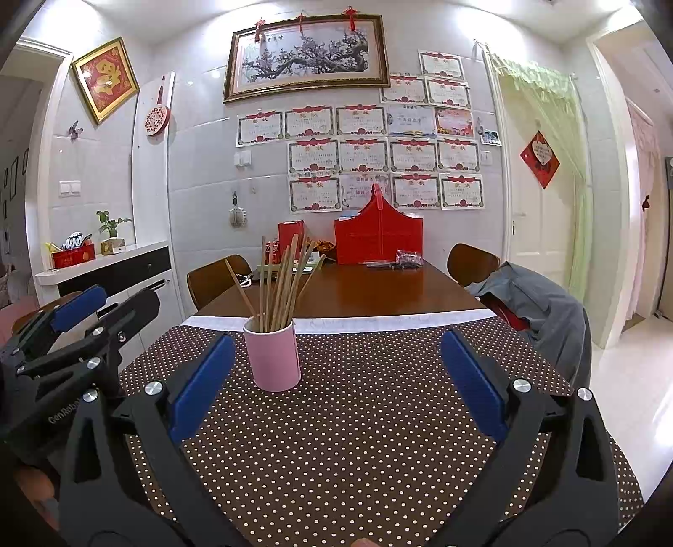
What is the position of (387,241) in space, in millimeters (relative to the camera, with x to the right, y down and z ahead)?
(229, -91, 1215)

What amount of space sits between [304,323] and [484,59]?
6.652ft

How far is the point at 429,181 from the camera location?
1378 millimetres

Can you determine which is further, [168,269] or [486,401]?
[168,269]

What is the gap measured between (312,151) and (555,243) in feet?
6.196

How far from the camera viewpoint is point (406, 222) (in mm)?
1195

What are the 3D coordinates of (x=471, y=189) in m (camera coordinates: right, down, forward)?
(0.802, -0.431, 1.384)

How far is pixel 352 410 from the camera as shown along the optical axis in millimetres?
330

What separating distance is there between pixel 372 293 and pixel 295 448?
23.13 inches

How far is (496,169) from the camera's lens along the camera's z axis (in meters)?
1.363

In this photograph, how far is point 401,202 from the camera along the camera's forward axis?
55.03 inches

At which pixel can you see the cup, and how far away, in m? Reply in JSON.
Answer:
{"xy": [272, 357], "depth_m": 0.361}

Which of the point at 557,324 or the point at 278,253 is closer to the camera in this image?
the point at 557,324

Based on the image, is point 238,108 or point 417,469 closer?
point 417,469

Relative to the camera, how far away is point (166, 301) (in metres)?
1.432

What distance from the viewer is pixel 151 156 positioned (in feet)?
4.382

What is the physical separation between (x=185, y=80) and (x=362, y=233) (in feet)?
5.377

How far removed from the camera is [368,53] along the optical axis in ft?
4.065
